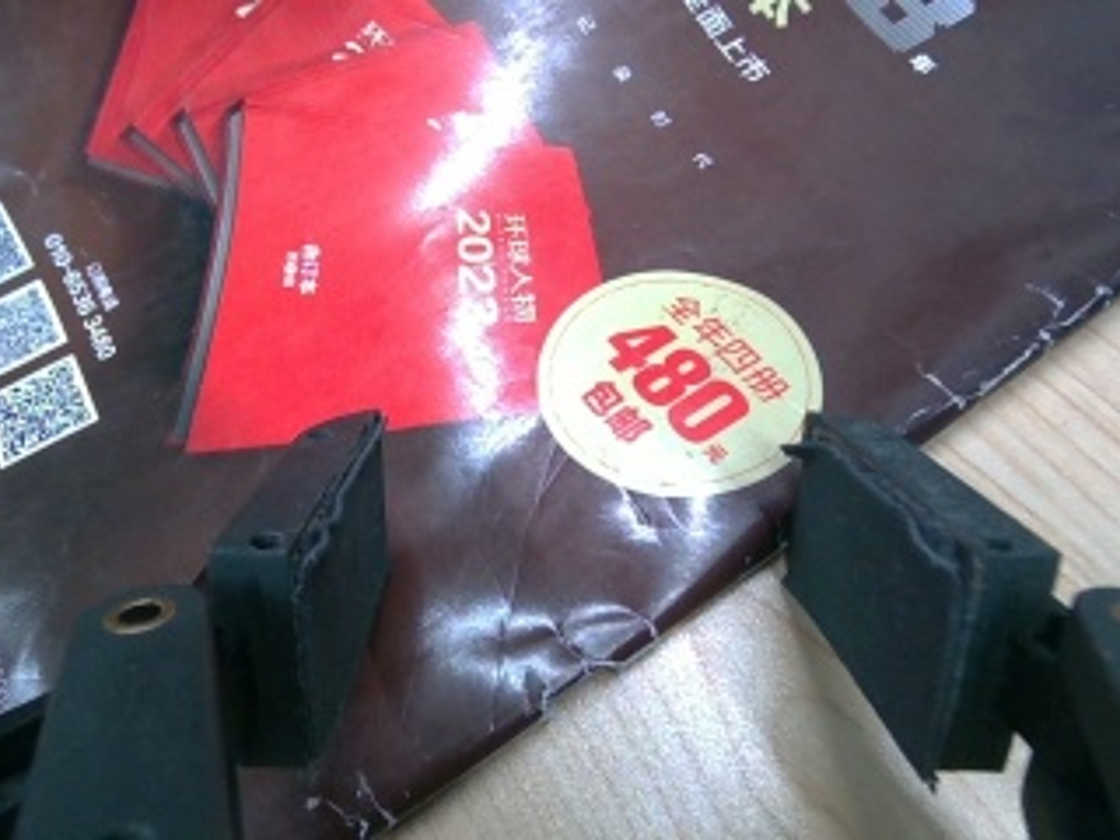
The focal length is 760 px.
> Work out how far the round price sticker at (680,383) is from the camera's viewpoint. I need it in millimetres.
About 125 mm.
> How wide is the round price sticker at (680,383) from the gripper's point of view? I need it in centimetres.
Somewhere near 4.5 cm.
